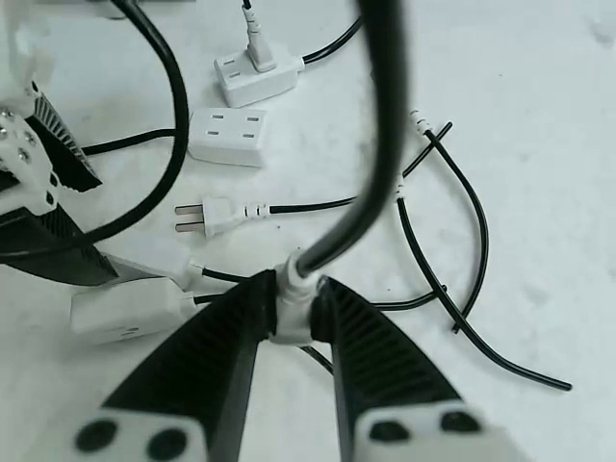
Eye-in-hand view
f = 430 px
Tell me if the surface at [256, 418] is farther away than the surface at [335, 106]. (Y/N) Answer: N
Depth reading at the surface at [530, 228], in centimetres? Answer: 24.2
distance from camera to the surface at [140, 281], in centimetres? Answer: 21.1
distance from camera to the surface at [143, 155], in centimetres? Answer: 27.6
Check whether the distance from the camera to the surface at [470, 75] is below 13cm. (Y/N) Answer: N
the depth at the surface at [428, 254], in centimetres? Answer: 23.8
